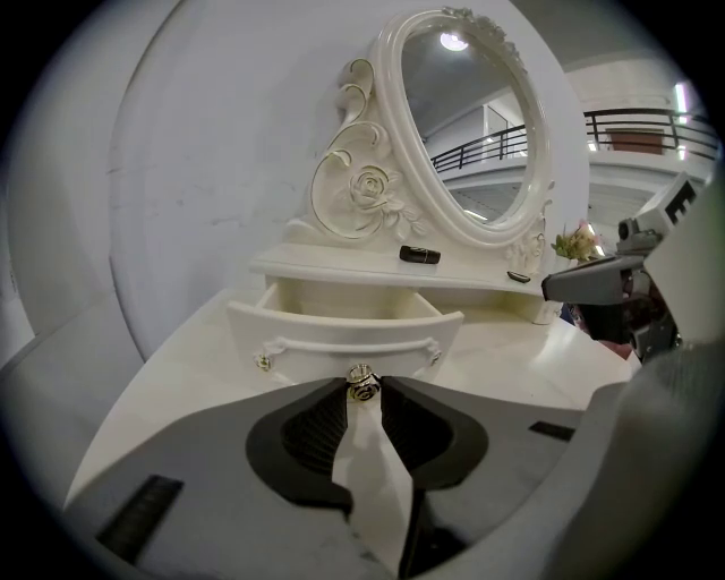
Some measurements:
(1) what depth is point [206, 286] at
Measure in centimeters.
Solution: 26.4 cm
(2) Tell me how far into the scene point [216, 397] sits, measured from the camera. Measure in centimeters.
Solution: 10.6 cm
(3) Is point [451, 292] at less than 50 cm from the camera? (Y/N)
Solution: Y
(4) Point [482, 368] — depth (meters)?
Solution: 0.186 m
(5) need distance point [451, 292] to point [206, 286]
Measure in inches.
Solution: 19.4 in
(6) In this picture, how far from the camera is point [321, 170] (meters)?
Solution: 0.211 m
